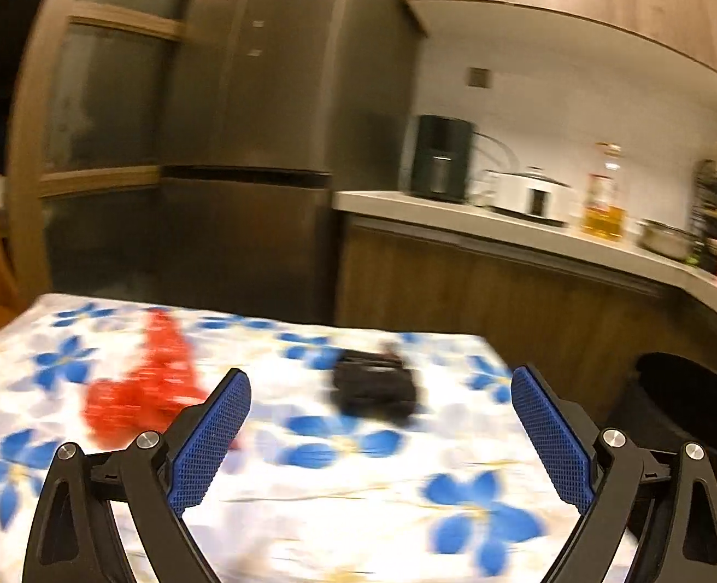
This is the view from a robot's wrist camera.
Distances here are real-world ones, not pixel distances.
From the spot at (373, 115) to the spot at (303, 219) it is 43.7 cm.
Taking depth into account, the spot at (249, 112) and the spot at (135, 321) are 65.8 cm apart.
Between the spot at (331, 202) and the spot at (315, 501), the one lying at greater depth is the spot at (331, 202).
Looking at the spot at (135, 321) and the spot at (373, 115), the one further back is the spot at (373, 115).
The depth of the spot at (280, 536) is 16.3 cm.
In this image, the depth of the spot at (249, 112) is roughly 78.1 cm.
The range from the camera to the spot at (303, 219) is 80.6 cm.
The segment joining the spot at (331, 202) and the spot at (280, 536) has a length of 79.7 cm.
